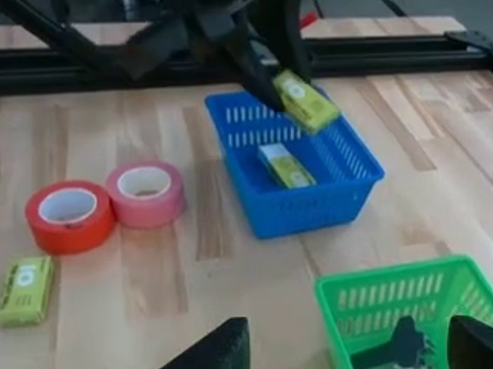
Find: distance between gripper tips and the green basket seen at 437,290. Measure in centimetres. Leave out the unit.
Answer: 24.9
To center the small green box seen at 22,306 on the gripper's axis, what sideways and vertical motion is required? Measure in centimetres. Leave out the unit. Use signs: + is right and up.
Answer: (-20.4, -8.9)
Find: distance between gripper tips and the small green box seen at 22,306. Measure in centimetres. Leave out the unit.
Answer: 29.9
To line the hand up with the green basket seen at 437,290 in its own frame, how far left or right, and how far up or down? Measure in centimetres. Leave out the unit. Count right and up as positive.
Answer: (7.4, -8.6)
